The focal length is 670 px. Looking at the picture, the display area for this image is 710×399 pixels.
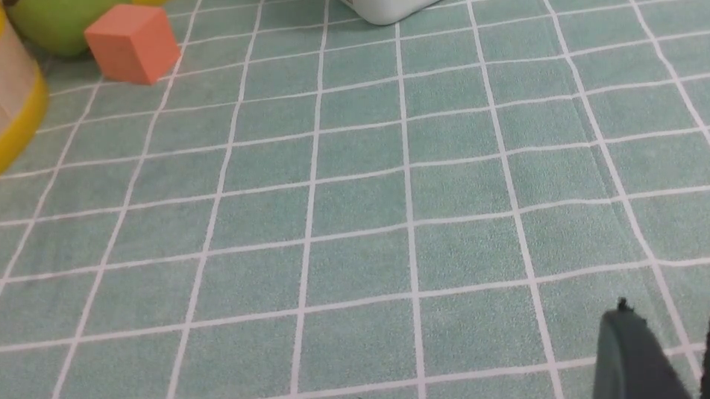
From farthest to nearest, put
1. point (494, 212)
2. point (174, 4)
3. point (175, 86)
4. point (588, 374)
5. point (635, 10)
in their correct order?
point (174, 4) > point (175, 86) > point (635, 10) > point (494, 212) > point (588, 374)

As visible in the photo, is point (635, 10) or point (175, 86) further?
point (175, 86)

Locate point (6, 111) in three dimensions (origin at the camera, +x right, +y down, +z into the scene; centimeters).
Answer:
(-19.9, -5.0, 40.5)

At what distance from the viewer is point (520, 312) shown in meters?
0.261

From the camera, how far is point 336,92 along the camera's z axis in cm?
39.7

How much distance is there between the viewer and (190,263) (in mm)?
319

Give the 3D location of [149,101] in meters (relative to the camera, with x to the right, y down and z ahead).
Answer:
(-0.125, -0.060, 0.427)

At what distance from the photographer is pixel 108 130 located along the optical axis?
41.3 centimetres

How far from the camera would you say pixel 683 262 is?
0.262m

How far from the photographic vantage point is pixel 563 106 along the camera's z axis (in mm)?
348

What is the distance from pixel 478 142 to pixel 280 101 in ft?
0.413

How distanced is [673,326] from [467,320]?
7.6 cm

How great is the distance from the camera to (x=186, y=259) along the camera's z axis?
1.055 ft

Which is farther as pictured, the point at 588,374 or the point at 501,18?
the point at 501,18

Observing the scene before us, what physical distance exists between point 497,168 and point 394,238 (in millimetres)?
64

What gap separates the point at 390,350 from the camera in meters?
0.261

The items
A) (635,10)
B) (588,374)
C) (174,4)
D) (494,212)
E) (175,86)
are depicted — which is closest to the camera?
(588,374)

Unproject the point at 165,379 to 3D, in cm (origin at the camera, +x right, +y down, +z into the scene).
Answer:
(-7.4, 7.1, 27.5)

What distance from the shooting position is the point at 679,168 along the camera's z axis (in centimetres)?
29.9

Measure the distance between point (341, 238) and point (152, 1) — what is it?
29.9 cm

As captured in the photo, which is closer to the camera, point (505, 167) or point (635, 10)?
point (505, 167)

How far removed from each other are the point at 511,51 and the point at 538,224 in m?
0.142

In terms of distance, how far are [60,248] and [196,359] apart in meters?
0.111
